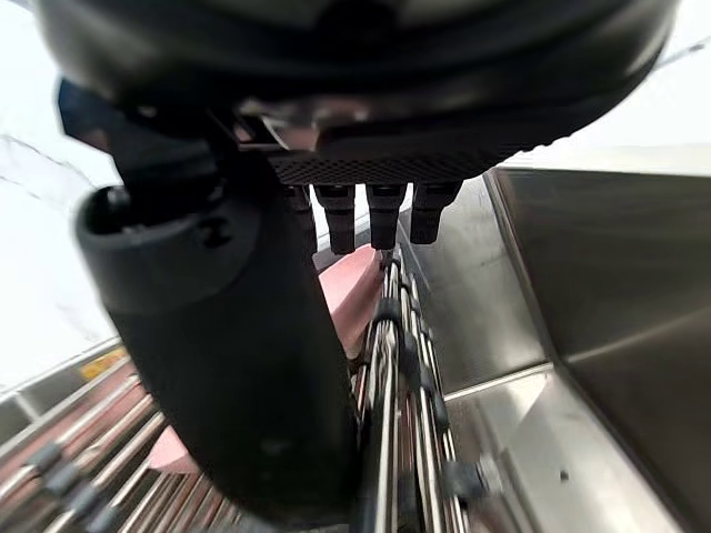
Prompt: What distance is the rack bars at 410,376 from the camera at?
A. 20.1 centimeters
B. 6.4 centimeters
C. 13.7 centimeters
D. 9.3 centimeters
Response: D.

Prompt: How far into the scene is the surface at 330,178, counting from the camera?
A. 7.4 centimeters
B. 14.1 centimeters
Response: A.

Prompt: What's the distance from my viewpoint to the surface at 450,156?
A. 6.4 centimeters
B. 4.0 centimeters
C. 15.8 centimeters
D. 10.0 centimeters
Response: A.

Prompt: What's the depth to the surface at 379,435?
A. 26.3 centimeters
B. 13.9 centimeters
C. 3.8 centimeters
D. 7.3 centimeters
Response: D.

Prompt: Along the viewing direction, how far away is the surface at 370,412?
A. 26.5 centimeters
B. 48.3 centimeters
C. 7.9 centimeters
D. 14.5 centimeters
Response: C.

Prompt: Work out whether the surface at 274,478 or the surface at 156,71 is the more distant one.
A. the surface at 274,478
B. the surface at 156,71
Response: A.

